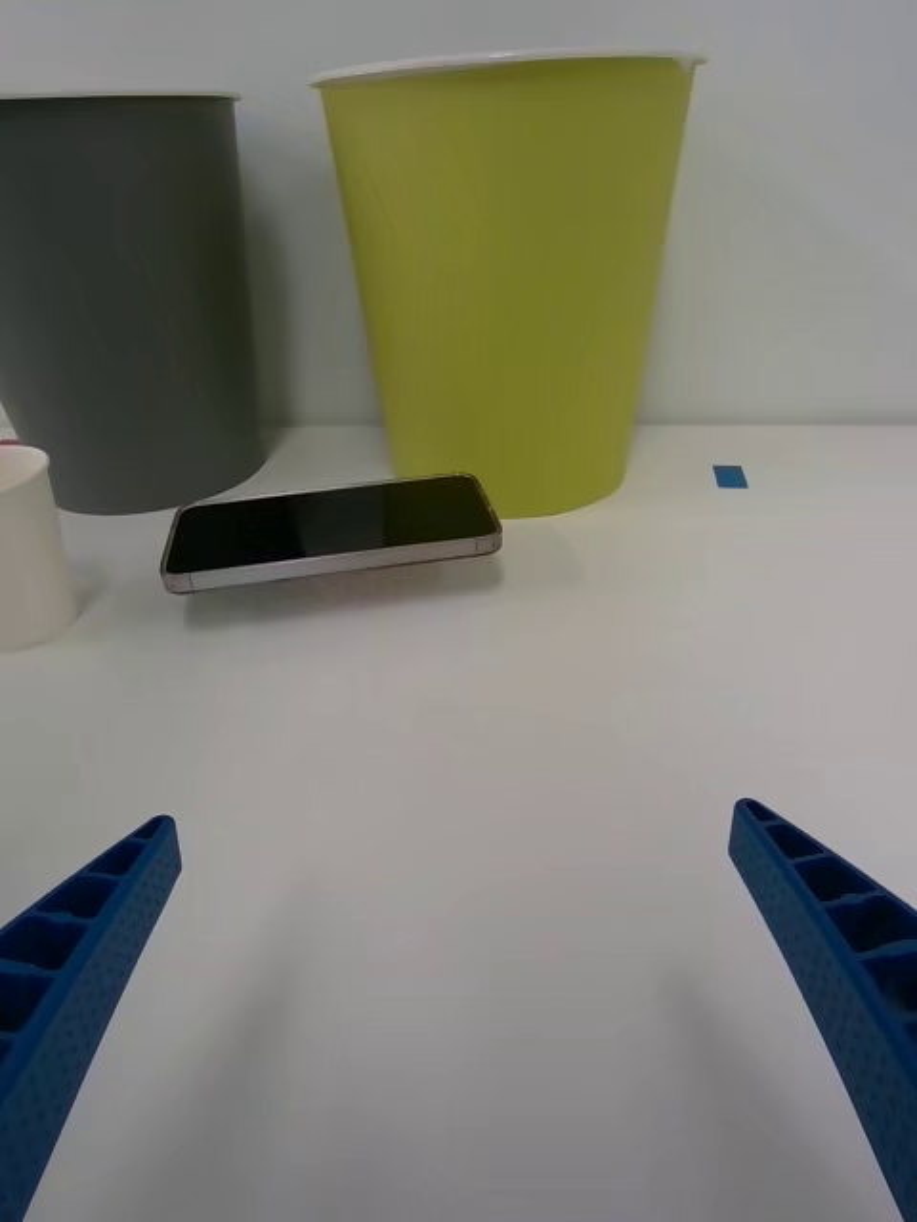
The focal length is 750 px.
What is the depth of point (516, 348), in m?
0.395
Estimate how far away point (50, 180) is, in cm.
37.2
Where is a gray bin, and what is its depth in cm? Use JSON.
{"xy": [127, 289], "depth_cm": 41.5}
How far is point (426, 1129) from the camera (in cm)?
17.9
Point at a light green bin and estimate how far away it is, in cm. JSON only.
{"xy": [514, 270], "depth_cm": 37.0}
